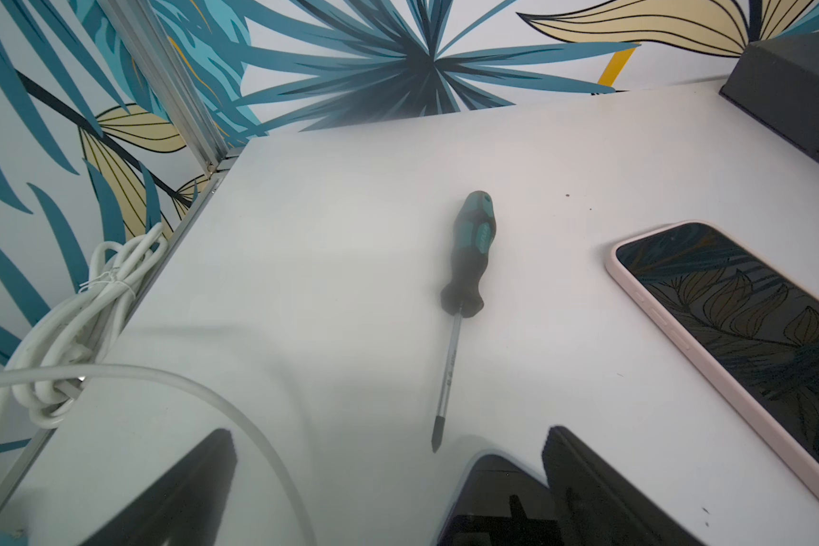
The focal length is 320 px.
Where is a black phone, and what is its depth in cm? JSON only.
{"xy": [501, 494], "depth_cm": 13.7}
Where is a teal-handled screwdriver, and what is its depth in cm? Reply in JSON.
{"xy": [468, 251], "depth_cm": 20.9}
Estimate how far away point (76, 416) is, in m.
0.204
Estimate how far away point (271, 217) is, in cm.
31.0
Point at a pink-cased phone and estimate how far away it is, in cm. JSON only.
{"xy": [742, 330], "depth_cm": 16.6}
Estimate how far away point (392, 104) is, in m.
0.404
